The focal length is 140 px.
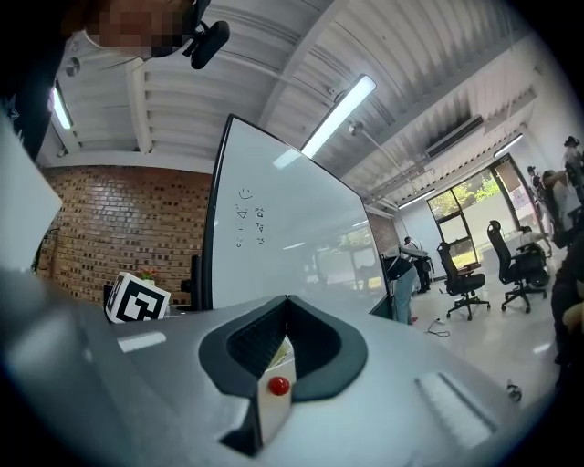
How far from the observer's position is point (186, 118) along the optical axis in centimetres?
97.0

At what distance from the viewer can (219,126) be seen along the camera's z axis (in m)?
1.181

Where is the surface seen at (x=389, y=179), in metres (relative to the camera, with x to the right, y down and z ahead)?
(1.963, -1.023, 2.413)

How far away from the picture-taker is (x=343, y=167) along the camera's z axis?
2030mm

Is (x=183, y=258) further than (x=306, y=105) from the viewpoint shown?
No

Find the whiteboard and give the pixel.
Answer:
(282, 210)

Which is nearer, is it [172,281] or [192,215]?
[172,281]

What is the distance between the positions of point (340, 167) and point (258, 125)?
143.5 cm

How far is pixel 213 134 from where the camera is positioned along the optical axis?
1.246 metres

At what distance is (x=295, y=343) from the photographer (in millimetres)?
87

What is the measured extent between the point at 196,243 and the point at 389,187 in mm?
3376

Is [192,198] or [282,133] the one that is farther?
[282,133]

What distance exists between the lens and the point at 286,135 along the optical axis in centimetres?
146.6

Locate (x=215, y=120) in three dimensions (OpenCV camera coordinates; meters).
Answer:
(-0.811, -1.133, 1.111)

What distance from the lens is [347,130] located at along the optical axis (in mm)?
1439

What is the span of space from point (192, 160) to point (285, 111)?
1161 mm

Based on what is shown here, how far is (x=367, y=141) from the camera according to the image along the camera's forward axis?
159.6cm

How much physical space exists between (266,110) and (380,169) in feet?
6.966
